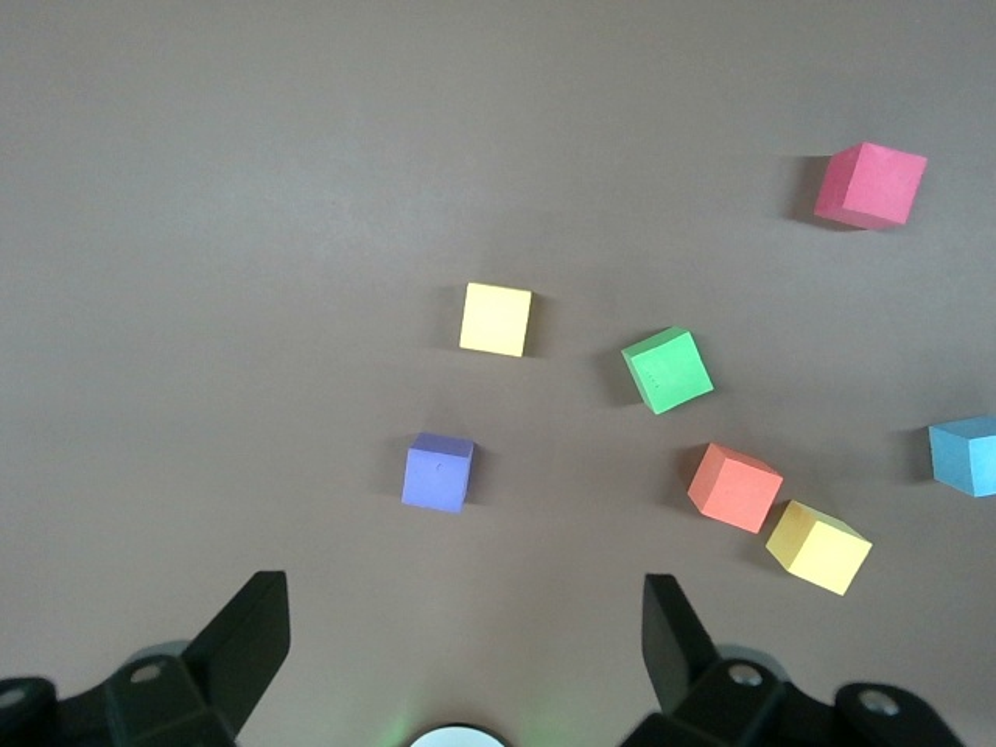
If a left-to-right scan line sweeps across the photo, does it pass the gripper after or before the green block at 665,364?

before

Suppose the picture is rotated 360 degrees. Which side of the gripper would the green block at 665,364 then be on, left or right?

right

